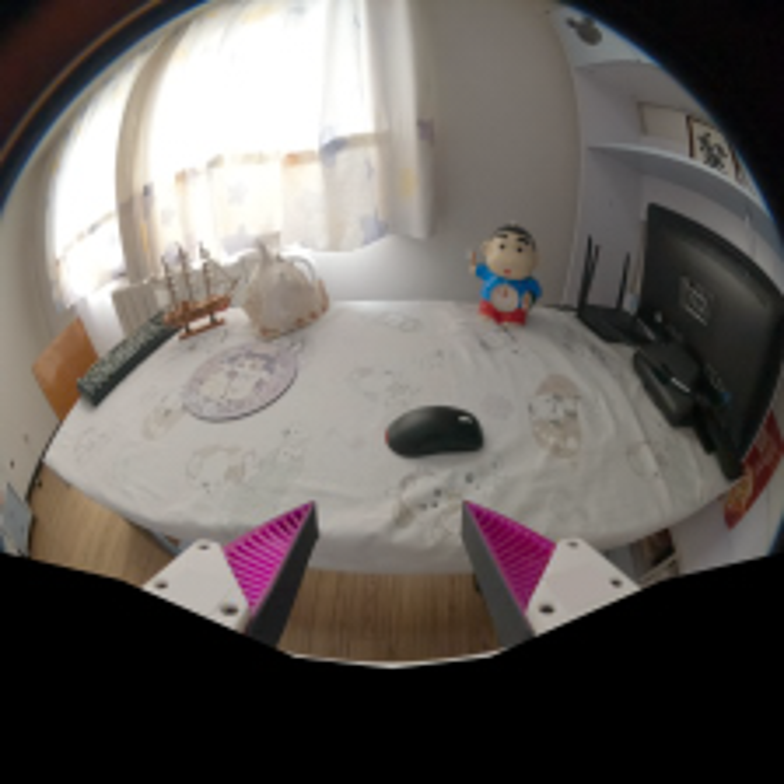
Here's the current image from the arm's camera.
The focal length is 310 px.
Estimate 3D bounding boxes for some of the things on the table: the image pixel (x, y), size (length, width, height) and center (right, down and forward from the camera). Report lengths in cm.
- black computer mouse: [442, 428]; [12.1, 4.7, 3.2]; [5.5, 5.2, 38.8] cm

